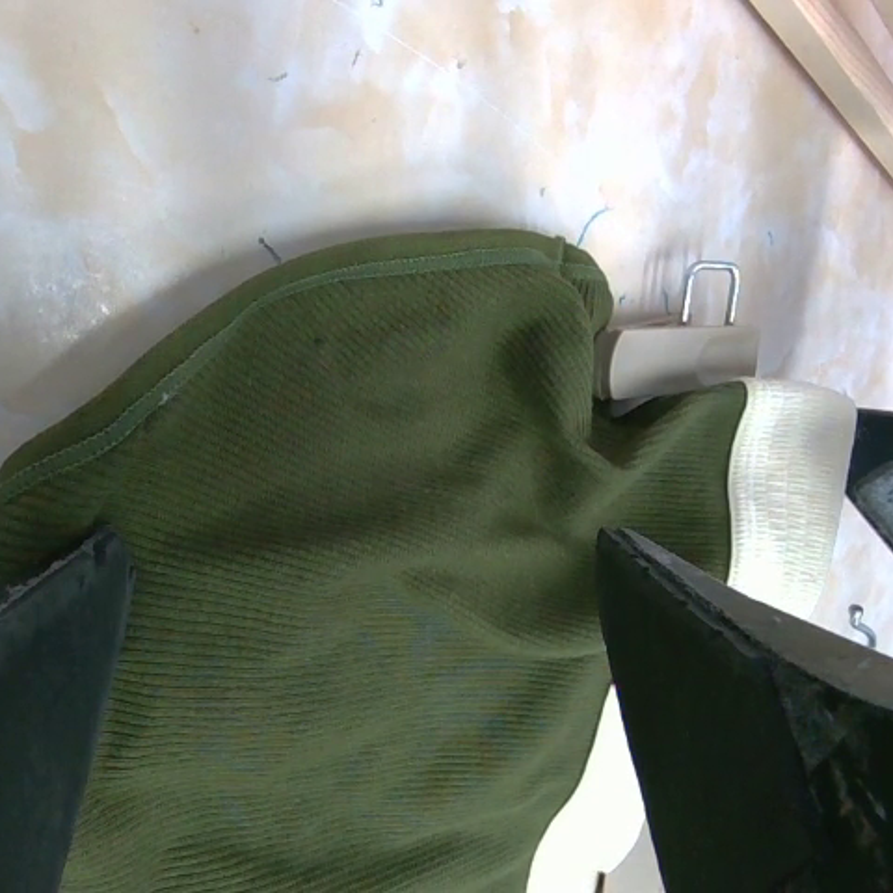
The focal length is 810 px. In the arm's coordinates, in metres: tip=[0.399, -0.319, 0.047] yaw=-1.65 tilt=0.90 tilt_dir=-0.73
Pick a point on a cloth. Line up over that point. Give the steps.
Cloth: at (354, 466)
Spot straight below the gripper: (284, 518)
Offset right in the picture ≈ 0.018 m
Offset up in the picture ≈ 0.008 m
Picture right, in the arm's axes = (cos(yaw), sin(yaw)) = (cos(-1.65), sin(-1.65)) = (-0.079, -0.997)
Picture up, in the arm's axes = (-sin(yaw), cos(yaw)) = (0.997, -0.079)
Move = offset right × picture right + offset up × picture up = 0.018 × (-0.079, -0.997) + 0.008 × (0.997, -0.079) = (0.007, -0.019) m
Goal = tip + move = (0.399, -0.319) + (0.007, -0.019) = (0.406, -0.338) m
Length of the move = √(0.007² + (-0.019)²) = 0.02025 m
Lined up before the move (within 0.02 m)? 0.02025 ≥ 0.02, so no
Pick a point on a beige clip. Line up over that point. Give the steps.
Beige clip: at (655, 361)
Spot straight below the gripper: (284, 518)
Offset right in the picture ≈ 0.119 m
Offset up in the picture ≈ 0.028 m
Picture right, in the arm's axes = (cos(yaw), sin(yaw)) = (cos(-1.65), sin(-1.65)) = (-0.079, -0.997)
Picture up, in the arm's axes = (-sin(yaw), cos(yaw)) = (0.997, -0.079)
Move = offset right × picture right + offset up × picture up = 0.119 × (-0.079, -0.997) + 0.028 × (0.997, -0.079) = (0.019, -0.121) m
Goal = tip + move = (0.399, -0.319) + (0.019, -0.121) = (0.418, -0.440) m
Length of the move = √(0.019² + (-0.121)²) = 0.122 m
Lined up before the move (within 0.02 m)? 0.122 ≥ 0.02, so no
